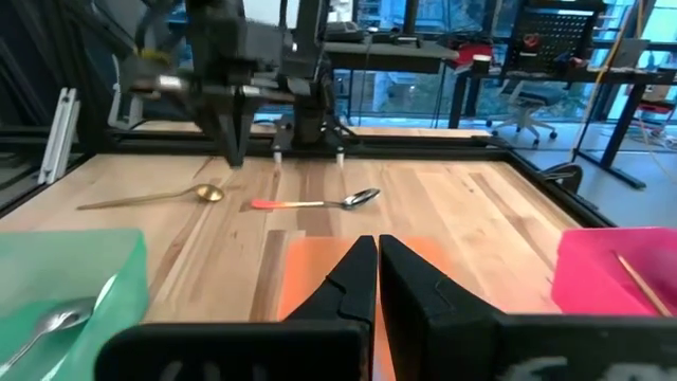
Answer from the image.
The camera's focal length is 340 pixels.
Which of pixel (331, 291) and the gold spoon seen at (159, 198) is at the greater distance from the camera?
the gold spoon seen at (159, 198)
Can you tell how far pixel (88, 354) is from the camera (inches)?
8.1 inches
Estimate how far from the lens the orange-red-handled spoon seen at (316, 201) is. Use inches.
18.7 inches
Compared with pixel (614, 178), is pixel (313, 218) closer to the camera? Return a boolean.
true
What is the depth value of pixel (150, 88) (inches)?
11.5 inches
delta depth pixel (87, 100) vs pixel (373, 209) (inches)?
2.8 inches
